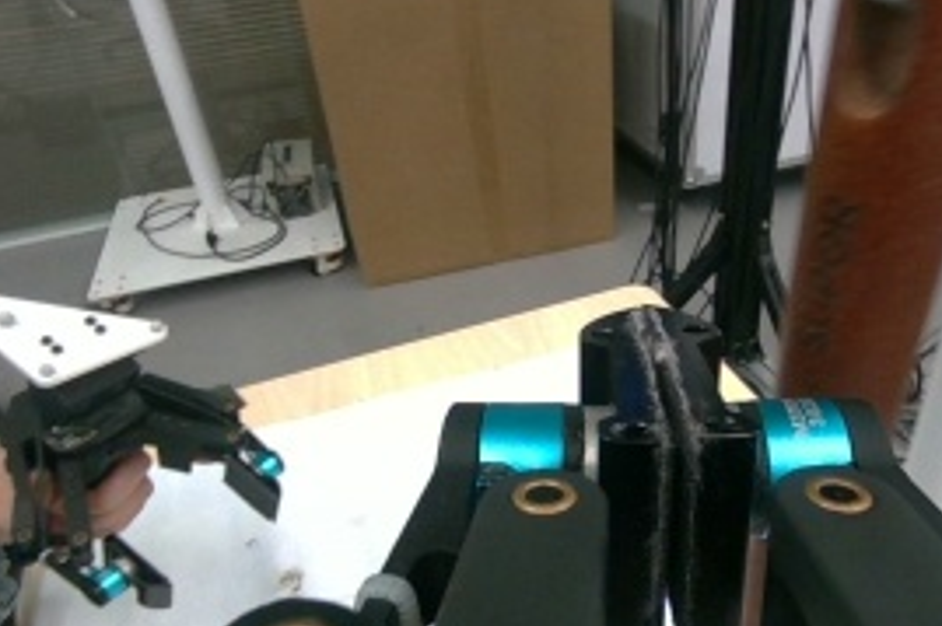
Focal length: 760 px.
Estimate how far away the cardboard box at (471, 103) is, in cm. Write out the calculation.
True size ≈ 72.8 cm
Edges: (322, 106), (609, 102)
Size in the image = √((609 - 322)² + (106 - 102)²) = 287 px
Distance = focal length × true size / size in the image = 760 × 72.8 / 287 = 192.8 cm
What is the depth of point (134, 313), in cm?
202.2
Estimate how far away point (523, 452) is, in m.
0.084
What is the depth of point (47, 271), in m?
2.246
